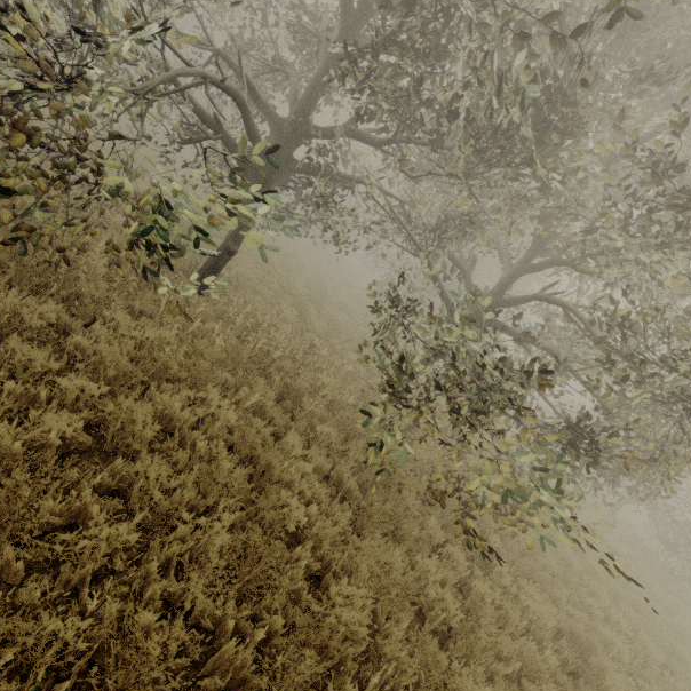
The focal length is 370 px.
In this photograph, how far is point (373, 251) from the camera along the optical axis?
25.6 metres

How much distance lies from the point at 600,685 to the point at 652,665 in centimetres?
319

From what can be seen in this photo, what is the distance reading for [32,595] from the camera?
106 inches

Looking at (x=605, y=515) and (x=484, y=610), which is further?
(x=605, y=515)

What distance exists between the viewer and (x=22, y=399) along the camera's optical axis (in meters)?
3.74

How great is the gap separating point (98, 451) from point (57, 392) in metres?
0.78

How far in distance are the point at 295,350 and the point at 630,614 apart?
10.1 metres

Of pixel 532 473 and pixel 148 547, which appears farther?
pixel 532 473

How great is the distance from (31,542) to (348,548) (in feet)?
11.1

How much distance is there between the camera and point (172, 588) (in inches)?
121

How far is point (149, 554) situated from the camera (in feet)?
10.5

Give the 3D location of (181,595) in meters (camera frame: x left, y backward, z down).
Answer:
(1.45, -3.23, 2.20)

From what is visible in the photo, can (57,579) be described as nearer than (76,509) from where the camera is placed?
Yes

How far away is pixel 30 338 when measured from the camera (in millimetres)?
4566

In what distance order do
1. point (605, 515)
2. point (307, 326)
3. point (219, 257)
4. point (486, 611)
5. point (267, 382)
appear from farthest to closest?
point (605, 515) → point (307, 326) → point (219, 257) → point (267, 382) → point (486, 611)

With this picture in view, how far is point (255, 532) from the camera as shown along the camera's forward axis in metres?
4.01

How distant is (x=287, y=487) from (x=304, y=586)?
1472 millimetres

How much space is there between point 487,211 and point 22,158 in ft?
37.8

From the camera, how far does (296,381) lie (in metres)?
7.09

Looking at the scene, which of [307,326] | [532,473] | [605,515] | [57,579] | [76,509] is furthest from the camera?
[605,515]

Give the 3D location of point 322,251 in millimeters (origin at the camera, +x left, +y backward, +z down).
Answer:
(2196, -33729, -8743)

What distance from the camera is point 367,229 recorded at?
28.9 ft

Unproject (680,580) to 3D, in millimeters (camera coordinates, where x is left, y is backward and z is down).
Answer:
(-13039, -14658, 9165)
